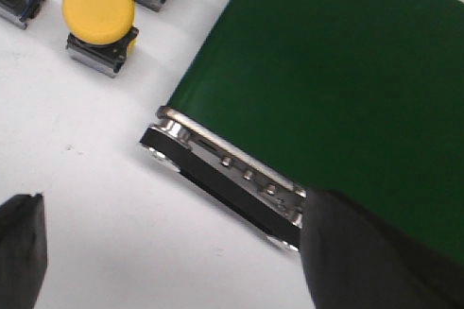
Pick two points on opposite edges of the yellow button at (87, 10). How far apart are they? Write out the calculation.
Physical size ~ 3.7 cm
Edges: (62, 10), (133, 10)
Size in pixels = 133 - 62 = 71 px
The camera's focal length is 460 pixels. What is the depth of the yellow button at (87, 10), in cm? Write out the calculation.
Distance = focal length * physical size / size in pixels = 460 * 3.7 / 71 = 24.0 cm
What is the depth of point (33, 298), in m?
0.104
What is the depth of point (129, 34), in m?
0.280
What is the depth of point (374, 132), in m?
0.258
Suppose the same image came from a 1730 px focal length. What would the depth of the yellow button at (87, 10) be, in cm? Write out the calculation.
Distance = focal length * physical size / size in pixels = 1730 * 3.7 / 71 = 90.2 cm
